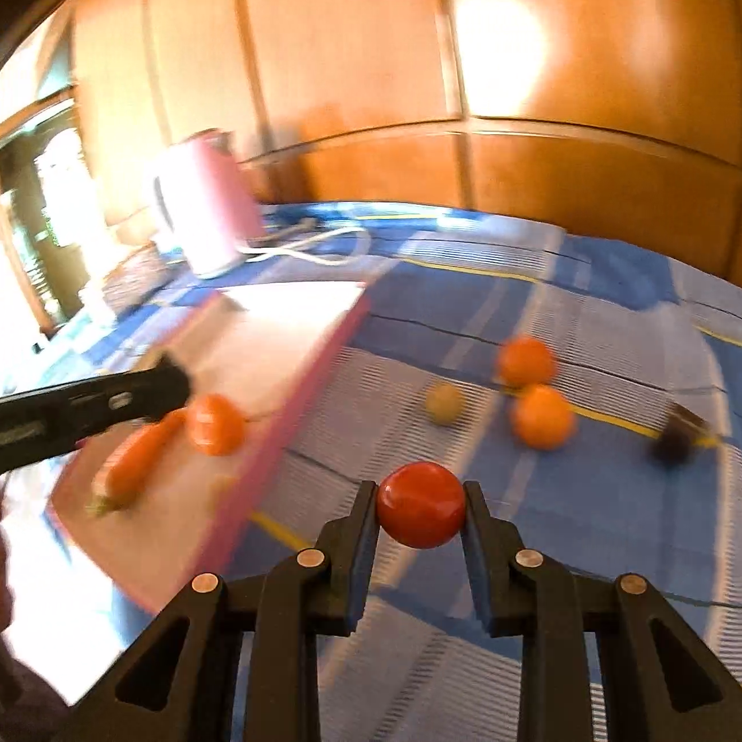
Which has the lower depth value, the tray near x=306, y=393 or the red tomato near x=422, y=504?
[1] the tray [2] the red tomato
2

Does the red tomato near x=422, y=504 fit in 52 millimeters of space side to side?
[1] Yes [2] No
1

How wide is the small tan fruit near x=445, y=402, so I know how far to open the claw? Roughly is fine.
26 millimeters

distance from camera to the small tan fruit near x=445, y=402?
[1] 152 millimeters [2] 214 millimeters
2

